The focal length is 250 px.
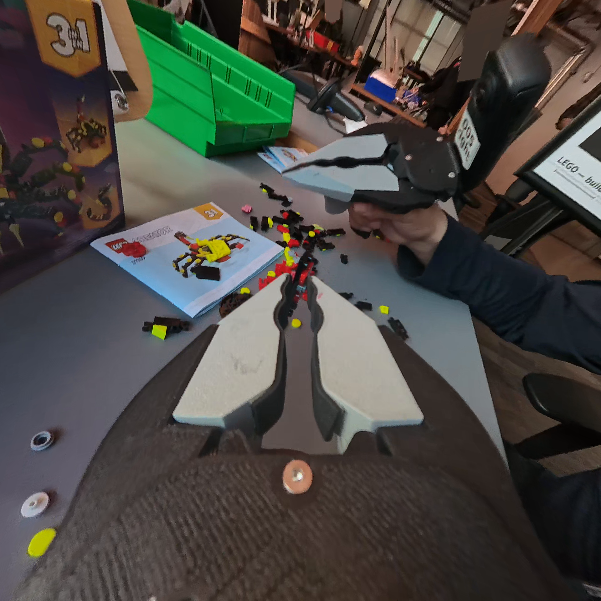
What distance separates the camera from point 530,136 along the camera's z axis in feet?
14.637

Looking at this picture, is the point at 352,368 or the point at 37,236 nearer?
the point at 352,368

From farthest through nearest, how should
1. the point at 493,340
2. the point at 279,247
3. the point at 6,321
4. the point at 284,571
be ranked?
the point at 493,340 → the point at 279,247 → the point at 6,321 → the point at 284,571

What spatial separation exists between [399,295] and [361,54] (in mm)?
6828

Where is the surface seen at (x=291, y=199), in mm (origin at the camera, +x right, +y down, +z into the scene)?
(-14, -148, 370)

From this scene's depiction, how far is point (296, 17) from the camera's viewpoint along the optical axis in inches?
121.48

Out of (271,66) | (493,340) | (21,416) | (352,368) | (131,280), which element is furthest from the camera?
(493,340)

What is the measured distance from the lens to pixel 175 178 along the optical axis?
303 mm

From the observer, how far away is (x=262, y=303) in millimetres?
107

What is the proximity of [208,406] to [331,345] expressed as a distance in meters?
0.042

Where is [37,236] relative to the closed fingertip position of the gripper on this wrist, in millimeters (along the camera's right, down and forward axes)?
(-162, -24, 3)

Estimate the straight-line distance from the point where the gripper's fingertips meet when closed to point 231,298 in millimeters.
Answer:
85

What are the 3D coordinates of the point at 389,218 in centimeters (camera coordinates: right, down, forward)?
(9.7, -9.0, 27.6)

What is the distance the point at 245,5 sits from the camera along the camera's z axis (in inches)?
94.69

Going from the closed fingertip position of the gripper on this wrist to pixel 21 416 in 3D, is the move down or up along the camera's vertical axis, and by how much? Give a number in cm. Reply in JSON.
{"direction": "down", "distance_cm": 7.1}

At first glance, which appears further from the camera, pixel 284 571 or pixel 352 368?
pixel 352 368

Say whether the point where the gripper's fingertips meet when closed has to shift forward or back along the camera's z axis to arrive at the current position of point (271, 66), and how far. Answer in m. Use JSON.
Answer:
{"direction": "forward", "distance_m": 0.891}

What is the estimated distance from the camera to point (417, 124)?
2154 mm

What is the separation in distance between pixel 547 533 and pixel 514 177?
588.9 centimetres

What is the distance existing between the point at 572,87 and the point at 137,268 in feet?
24.668

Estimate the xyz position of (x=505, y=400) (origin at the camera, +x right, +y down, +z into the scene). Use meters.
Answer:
(1.126, 0.548, 1.386)

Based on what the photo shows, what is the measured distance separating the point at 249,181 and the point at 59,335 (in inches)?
11.74

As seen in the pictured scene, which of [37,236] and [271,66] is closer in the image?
[37,236]

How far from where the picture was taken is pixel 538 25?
7.830 ft

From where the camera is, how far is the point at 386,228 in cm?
30.2

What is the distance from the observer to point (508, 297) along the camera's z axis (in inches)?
12.83

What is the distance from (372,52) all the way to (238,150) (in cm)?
606.5
